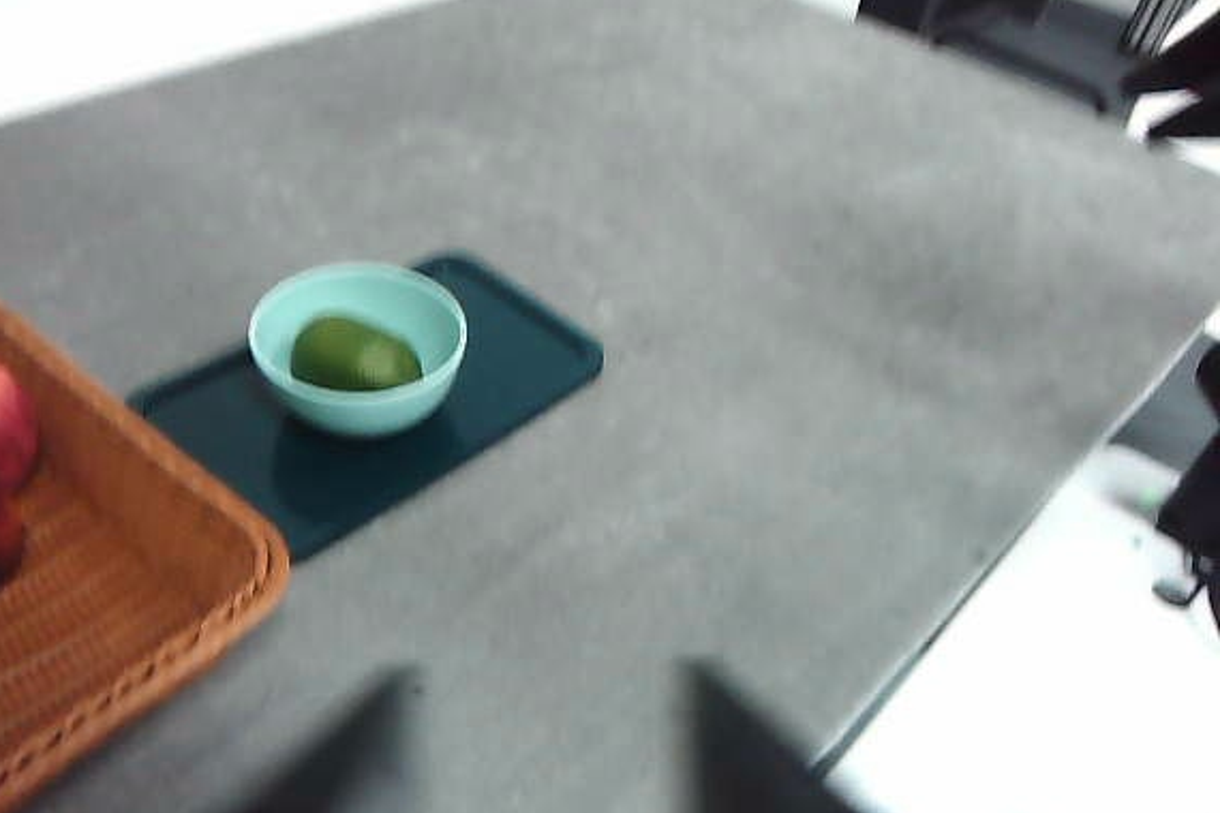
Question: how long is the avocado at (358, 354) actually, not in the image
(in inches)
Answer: Estimated 2.8in.

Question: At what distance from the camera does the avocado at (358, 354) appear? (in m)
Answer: Roughly 0.552m.

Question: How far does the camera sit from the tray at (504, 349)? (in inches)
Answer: Around 25.2in.

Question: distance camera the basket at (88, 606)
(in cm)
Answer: Approximately 47.0cm.

